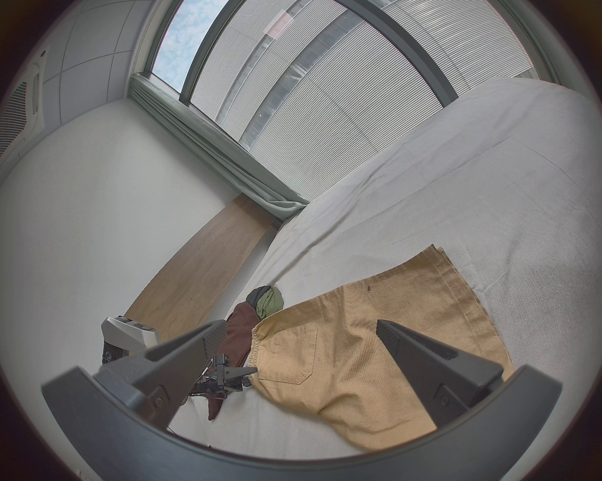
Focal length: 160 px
camera to point (423, 212) distance pls
Use cm.
=> 30.6
How much farther from the viewer is point (259, 208) than point (310, 267)? Use cm.
=> 90.0
Okay, point (233, 242) versus point (364, 355): which one's closer to the camera?
=> point (364, 355)
